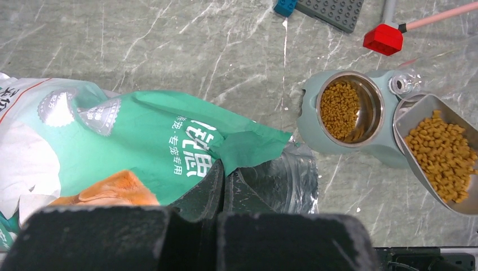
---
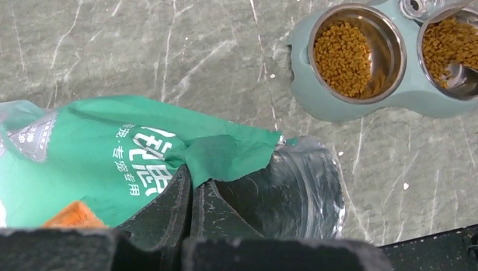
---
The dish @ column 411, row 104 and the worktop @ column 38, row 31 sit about 20.3 in from each other.
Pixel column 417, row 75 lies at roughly 17.9 in from the camera.
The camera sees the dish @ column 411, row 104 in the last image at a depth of 19.3 in.
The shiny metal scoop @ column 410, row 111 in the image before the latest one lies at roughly 10.5 in from the camera.
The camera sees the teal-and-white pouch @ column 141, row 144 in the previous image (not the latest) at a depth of 8.4 in.
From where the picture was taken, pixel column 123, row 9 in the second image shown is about 17.1 in away.
